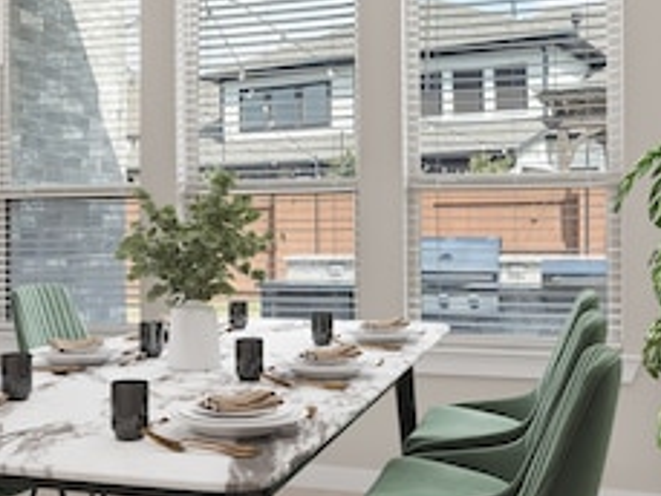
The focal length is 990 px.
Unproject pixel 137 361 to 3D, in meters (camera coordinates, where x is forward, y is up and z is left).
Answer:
(2.67, -0.31, 0.53)

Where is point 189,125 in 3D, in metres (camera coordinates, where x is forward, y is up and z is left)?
(4.56, 0.58, 0.67)

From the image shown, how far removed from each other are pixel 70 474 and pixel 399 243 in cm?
286

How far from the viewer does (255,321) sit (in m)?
3.68

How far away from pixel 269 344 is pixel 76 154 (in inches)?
88.5

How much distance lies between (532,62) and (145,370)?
237 centimetres

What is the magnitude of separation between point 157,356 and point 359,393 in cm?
78

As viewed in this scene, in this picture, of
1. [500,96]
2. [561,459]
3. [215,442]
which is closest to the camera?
[561,459]

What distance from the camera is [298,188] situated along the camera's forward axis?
4.43 m

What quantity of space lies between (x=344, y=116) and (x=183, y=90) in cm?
78

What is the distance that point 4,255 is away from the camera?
192 inches

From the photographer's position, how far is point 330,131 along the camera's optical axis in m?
4.40

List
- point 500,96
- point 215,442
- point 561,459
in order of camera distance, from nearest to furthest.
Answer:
point 561,459, point 215,442, point 500,96

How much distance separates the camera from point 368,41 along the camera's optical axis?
4280 millimetres

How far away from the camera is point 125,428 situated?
5.81ft

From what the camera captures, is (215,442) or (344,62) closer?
(215,442)

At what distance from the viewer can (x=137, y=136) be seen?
4659 millimetres

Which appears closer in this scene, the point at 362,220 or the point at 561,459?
the point at 561,459

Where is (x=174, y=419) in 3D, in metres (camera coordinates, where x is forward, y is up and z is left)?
(1.91, -0.33, 0.31)

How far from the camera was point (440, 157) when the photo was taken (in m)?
4.28

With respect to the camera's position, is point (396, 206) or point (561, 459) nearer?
point (561, 459)

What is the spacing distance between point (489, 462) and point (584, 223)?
176 centimetres

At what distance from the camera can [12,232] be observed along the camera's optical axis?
4.88 m
